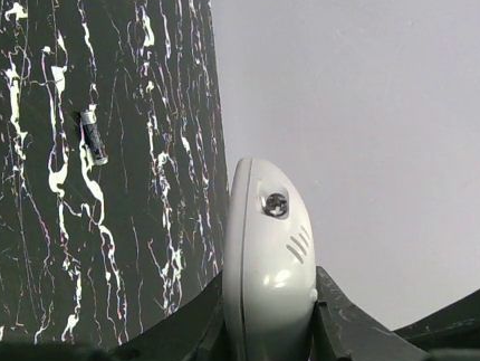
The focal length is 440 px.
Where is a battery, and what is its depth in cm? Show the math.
Pixel: (93, 139)
Edges: (85, 110), (101, 165)
Span in the image = √((101 - 85)² + (165 - 110)²) = 57 px
Physical span ≈ 4.4 cm
Depth = focal length × physical span / span in the image = 440 × 4.4 / 57 = 34.0 cm
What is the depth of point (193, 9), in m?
0.63
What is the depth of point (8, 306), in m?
0.25
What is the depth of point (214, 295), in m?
0.11
